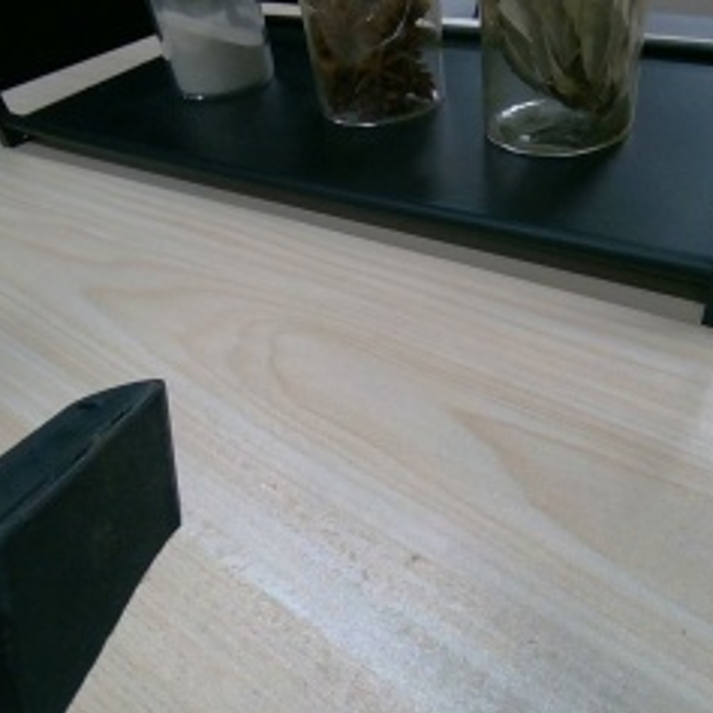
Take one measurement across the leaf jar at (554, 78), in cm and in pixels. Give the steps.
Physical span ~ 6.0 cm
Endpoints: (485, 78), (636, 78)
Apparent span = 636 - 485 = 151 px
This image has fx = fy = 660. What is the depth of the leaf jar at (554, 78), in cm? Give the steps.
Depth = focal length * physical span / apparent span = 660 * 6.0 / 151 = 26.2 cm
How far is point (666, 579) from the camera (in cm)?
14.1
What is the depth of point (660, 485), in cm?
15.9
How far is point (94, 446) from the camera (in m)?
0.07
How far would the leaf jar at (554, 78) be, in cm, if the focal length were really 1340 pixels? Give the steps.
Depth = focal length * physical span / apparent span = 1340 * 6.0 / 151 = 53.2 cm
